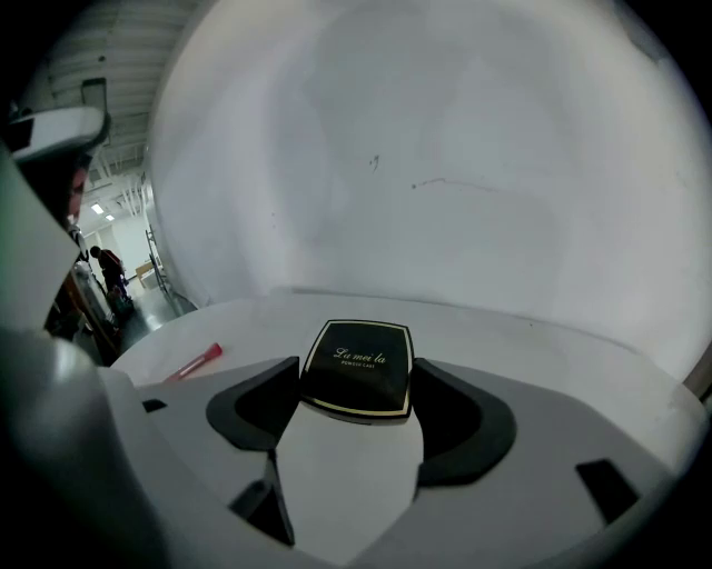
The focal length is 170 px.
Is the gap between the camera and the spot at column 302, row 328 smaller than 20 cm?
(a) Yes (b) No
(b) No

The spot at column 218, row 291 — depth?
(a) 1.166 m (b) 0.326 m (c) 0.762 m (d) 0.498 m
(c) 0.762 m

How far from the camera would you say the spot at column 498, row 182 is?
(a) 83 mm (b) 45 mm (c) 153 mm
(c) 153 mm

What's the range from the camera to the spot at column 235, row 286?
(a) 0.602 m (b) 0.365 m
(a) 0.602 m

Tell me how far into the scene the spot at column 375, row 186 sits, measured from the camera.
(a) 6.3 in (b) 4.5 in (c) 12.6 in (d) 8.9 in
(d) 8.9 in

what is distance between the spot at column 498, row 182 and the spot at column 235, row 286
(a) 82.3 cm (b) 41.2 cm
(a) 82.3 cm

